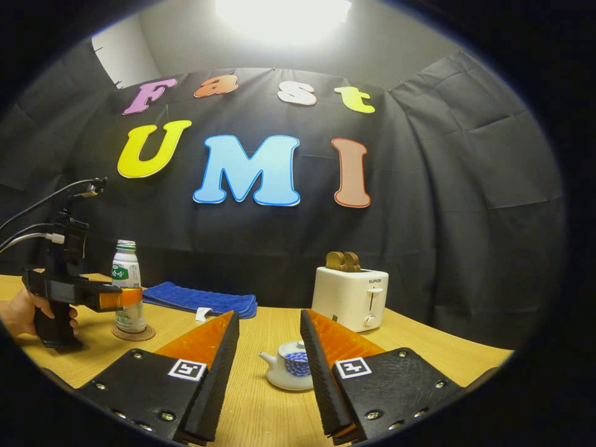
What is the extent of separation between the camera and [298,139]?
0.714 meters

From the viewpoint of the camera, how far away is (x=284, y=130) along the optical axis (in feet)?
2.357

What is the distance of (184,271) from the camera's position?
56.5 centimetres

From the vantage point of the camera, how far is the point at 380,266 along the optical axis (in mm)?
672

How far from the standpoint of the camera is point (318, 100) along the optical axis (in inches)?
31.79

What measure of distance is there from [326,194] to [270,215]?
0.217 metres

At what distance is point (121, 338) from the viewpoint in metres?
0.182

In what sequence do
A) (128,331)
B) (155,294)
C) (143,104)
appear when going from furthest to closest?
(143,104)
(155,294)
(128,331)

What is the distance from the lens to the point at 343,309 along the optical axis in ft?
1.273

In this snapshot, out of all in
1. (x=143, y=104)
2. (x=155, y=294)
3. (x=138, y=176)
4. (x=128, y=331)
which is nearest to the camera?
(x=128, y=331)

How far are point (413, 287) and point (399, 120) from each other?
873mm

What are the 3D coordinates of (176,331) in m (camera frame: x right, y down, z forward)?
(-0.246, 0.263, 0.300)

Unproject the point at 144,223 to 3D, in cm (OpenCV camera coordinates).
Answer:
(-53.8, -0.3, 54.7)

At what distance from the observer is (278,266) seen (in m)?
0.616

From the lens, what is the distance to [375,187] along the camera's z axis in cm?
73.1

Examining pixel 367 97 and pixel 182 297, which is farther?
pixel 367 97

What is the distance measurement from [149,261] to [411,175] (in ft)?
3.521

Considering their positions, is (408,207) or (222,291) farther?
(408,207)

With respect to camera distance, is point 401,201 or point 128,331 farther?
point 401,201

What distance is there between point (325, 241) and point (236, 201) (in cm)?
33.3

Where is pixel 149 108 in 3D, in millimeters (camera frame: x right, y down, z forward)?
(-730, -704, 635)

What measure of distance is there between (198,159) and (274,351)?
2.336 feet

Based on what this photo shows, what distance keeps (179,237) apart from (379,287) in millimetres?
613
